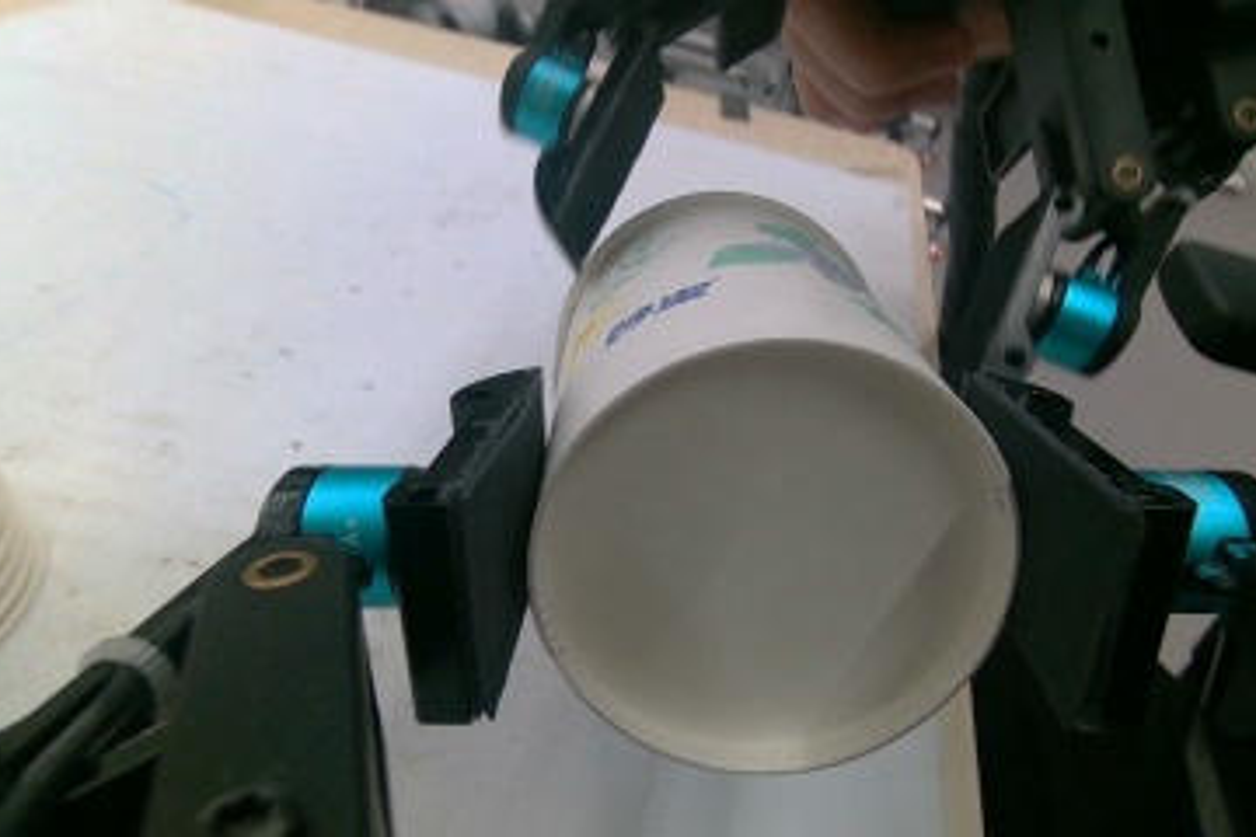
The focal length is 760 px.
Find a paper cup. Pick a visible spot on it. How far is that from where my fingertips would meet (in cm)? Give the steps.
Where the fingertips would meet: at (748, 467), depth ≈ 11.4 cm
Paper cup: at (772, 545), depth ≈ 8.2 cm
Forward = object depth - fingertip depth = 8.2 - 11.4 = -3.2 cm
Right of the fingertips ≈ 0.0 cm
Down from the fingertips ≈ 0.6 cm
Total distance = √(forward² + right² + down²) = √((-3.2)² + 0.0² + 0.6²) = 3.3 cm
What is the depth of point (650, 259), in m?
0.114
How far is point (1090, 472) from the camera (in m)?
0.078
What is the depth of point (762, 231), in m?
0.117
